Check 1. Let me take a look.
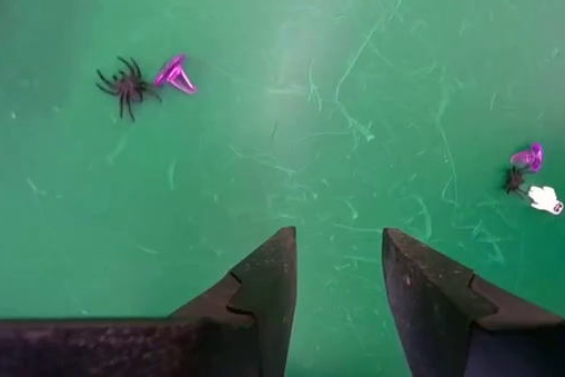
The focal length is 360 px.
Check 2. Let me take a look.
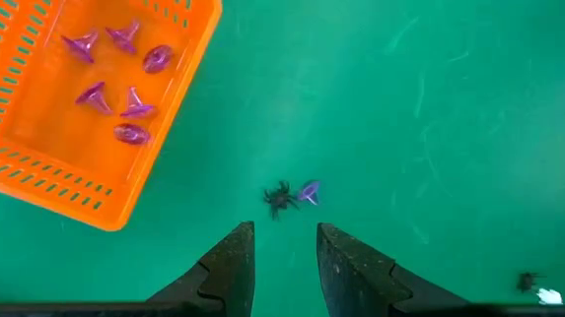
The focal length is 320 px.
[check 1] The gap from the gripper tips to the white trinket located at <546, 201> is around 28.3 centimetres.
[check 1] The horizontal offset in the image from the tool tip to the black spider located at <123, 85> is 11.7 centimetres left.
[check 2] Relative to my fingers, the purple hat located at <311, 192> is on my right.
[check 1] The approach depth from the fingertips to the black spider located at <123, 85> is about 11.5 centimetres.
